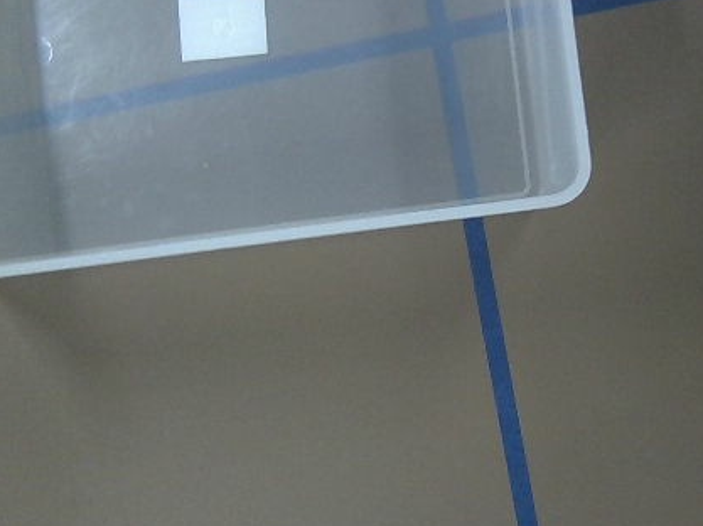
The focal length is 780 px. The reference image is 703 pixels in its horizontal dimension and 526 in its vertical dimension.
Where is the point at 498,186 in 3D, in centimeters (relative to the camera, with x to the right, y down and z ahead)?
(7.2, -3.8, 38.3)

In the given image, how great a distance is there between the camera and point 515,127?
1.257 feet

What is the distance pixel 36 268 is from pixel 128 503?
0.499ft

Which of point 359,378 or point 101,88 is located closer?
point 359,378

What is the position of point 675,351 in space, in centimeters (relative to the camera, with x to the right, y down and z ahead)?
(15.7, 4.3, 36.7)

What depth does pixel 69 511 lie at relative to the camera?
41.6 centimetres

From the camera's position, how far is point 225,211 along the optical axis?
1.335ft

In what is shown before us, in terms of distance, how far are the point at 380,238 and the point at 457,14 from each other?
11.8cm

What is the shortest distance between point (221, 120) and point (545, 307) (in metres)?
0.19

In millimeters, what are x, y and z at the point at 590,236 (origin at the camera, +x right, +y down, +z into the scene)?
(117, -13, 376)

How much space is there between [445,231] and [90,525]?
0.24 meters

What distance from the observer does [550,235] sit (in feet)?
1.25

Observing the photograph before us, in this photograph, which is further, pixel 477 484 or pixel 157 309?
pixel 157 309

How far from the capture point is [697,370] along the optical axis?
0.36m

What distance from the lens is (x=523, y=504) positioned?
37.7 cm

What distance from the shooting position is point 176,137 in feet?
1.35

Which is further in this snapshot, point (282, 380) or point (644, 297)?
point (282, 380)

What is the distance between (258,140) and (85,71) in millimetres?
97

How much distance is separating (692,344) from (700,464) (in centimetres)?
5.8

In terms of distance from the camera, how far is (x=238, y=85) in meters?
0.41

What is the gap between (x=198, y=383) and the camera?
0.41 m
